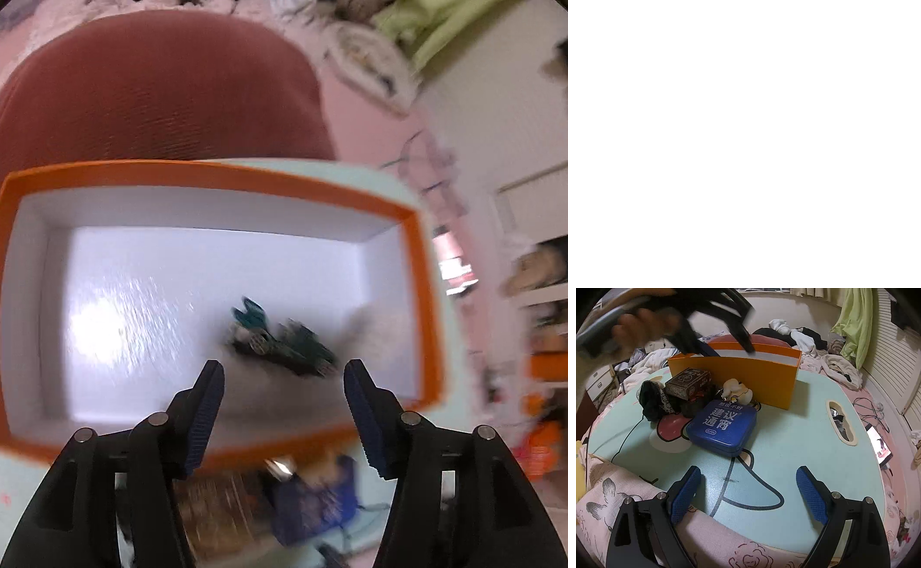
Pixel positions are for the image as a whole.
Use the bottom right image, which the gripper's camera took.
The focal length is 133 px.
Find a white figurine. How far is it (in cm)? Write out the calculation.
Position in the image: (736, 391)
Endpoints: (722, 388), (752, 394)
Size in the image = sqrt((752 - 722)^2 + (394 - 388)^2) = 31 px
True size ≈ 3.9 cm
Distance = focal length * true size / size in the image = 133 * 3.9 / 31 = 16.7 cm
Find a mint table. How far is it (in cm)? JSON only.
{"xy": [802, 428], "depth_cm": 16.0}
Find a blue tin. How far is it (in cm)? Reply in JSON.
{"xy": [724, 425], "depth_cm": 13.3}
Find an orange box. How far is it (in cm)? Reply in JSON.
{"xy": [748, 374], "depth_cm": 16.1}
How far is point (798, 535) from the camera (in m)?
0.08
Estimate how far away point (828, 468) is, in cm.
11.9
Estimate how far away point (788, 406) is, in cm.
17.7
